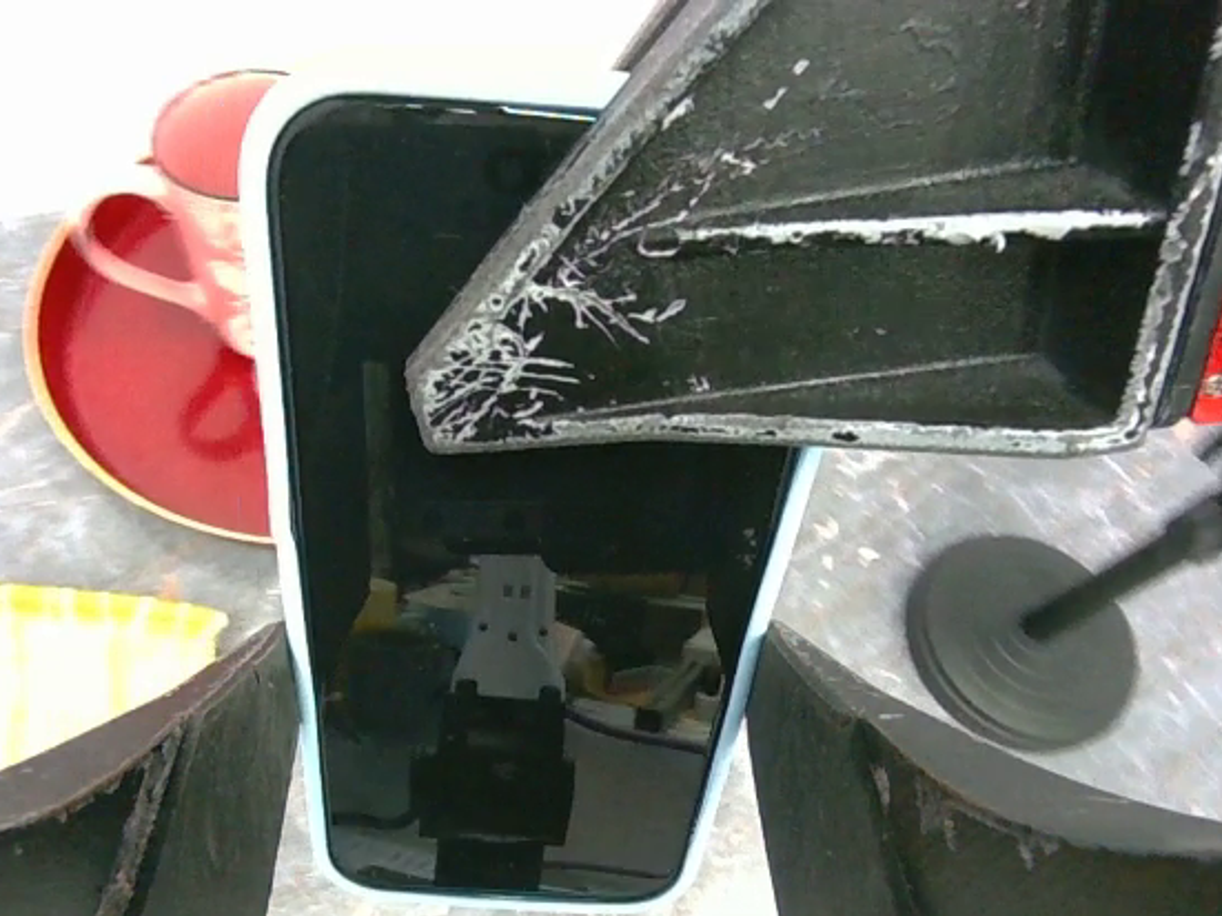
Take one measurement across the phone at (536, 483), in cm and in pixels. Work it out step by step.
True size ≈ 7.6 cm
Edges: (270, 509), (815, 457)
Apparent size = √((815 − 270)² + (509 − 457)²) = 547 px
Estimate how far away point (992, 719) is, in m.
0.40
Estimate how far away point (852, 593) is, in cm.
44.0
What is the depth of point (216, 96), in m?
0.39
